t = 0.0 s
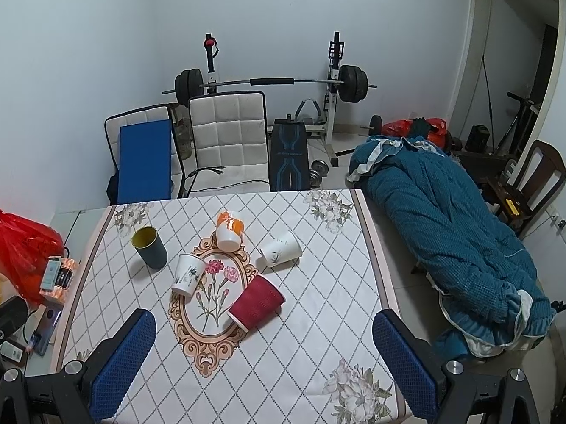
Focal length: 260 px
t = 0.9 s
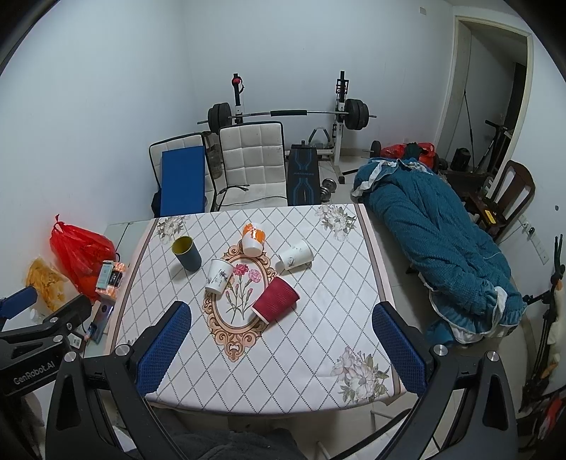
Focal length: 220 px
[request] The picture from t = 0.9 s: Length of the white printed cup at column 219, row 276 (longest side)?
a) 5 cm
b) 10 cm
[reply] b
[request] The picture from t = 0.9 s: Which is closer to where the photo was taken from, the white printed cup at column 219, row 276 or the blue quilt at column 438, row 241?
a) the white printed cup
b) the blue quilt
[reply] a
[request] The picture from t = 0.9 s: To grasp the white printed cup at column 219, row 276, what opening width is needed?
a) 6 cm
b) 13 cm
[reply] a
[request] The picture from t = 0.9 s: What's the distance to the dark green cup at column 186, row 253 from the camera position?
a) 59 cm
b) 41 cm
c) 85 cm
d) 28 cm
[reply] a
